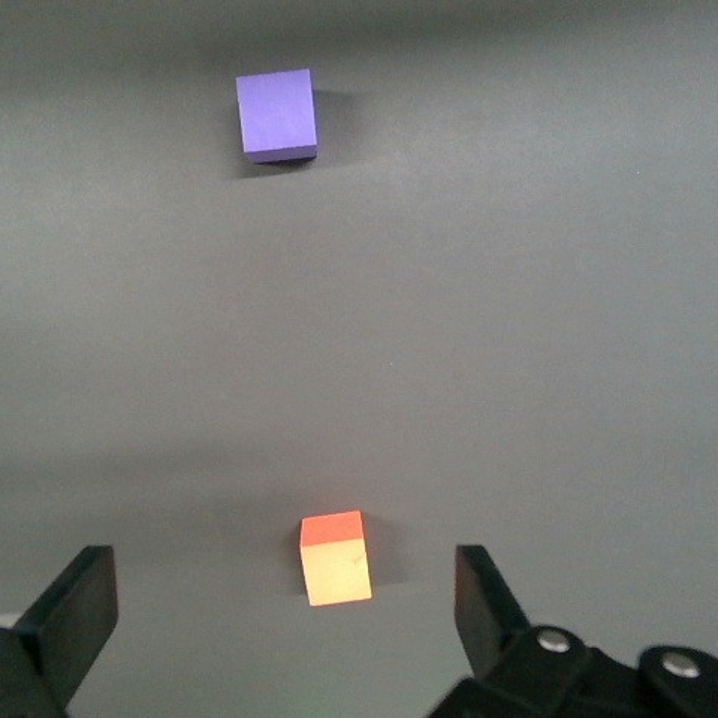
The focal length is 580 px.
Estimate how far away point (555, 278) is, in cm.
54.7
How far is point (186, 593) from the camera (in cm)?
61.4
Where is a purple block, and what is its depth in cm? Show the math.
Position in the image: (275, 108)
Opposite edges: (272, 74), (281, 158)
Apparent size = √((281 - 272)² + (158 - 74)²) = 84 px
Physical size ≈ 6.6 cm
Distance = focal length · physical size / apparent size = 580 · 6.6 / 84 = 45.6 cm
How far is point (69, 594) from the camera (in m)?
0.126
